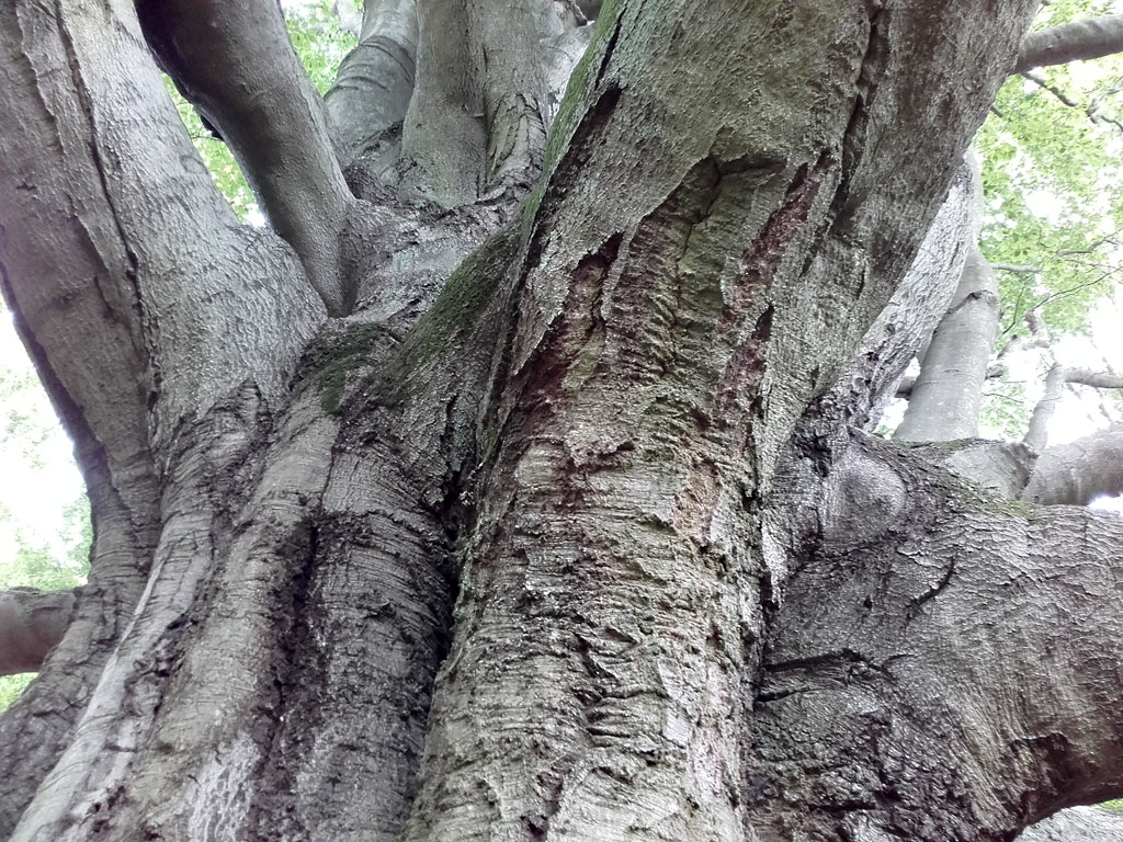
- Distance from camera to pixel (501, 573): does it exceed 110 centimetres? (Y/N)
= Y
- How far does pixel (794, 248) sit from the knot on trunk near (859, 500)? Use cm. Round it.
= 55
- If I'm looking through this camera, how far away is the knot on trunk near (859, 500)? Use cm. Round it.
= 190
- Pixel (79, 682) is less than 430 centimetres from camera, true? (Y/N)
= Y
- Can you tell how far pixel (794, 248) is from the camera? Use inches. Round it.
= 62
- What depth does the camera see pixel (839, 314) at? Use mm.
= 1659
